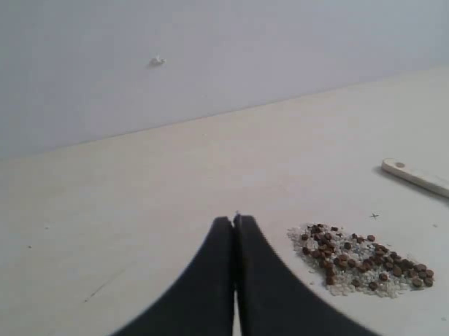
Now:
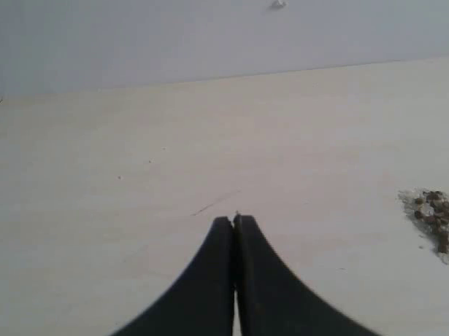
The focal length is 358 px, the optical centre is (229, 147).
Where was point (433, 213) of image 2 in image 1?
[317, 246]
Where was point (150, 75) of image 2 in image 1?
[26, 144]
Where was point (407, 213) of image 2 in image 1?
[296, 251]
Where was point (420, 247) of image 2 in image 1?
[311, 283]
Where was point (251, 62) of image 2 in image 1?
[139, 118]
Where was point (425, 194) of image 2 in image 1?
[309, 229]
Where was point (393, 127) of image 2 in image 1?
[277, 167]
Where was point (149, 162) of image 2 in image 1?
[30, 246]
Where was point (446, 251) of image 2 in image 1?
[333, 283]
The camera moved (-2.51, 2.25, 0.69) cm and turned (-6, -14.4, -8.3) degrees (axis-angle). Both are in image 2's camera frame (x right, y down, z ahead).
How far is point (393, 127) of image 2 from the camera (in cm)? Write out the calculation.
Same point in image 1: (277, 167)
Lens distortion: small
Corrected for the turn = (277, 167) rotated by (6, 14.4, 8.3) degrees = (373, 144)
Parallax in x = 373 - 393 = -20 px
Pixels from centre = 373 - 229 = 144 px
Depth = (focal length * move right - pixels from centre * move ahead) / parallax = (358 * (-2.51) - 144 * 0.69) / (-20) = (-898.58 - 99.36) / (-20) = -997.94 / (-20) = 49.9 cm
